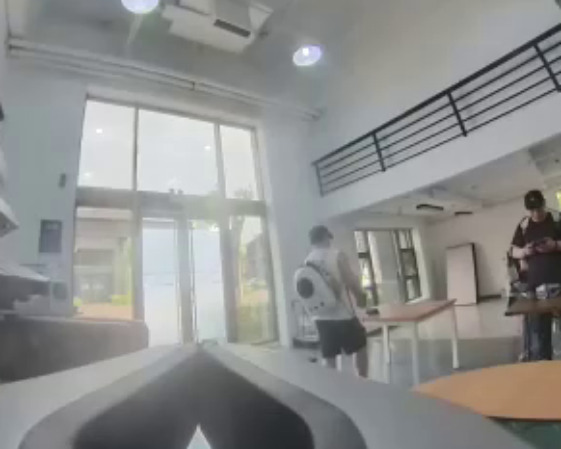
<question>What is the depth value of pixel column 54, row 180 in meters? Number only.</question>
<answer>3.86</answer>
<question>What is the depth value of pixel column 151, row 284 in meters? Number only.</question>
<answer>5.06</answer>
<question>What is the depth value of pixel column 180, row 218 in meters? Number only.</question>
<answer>5.69</answer>
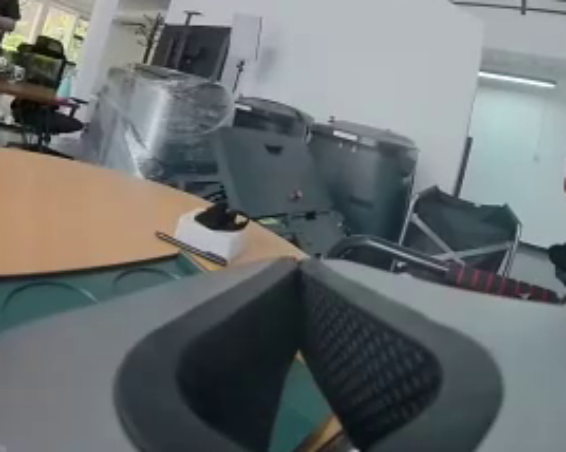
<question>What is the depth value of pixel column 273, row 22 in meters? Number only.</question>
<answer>3.31</answer>
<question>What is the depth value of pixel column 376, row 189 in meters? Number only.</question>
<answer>1.96</answer>
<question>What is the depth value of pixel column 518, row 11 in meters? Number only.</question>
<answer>3.23</answer>
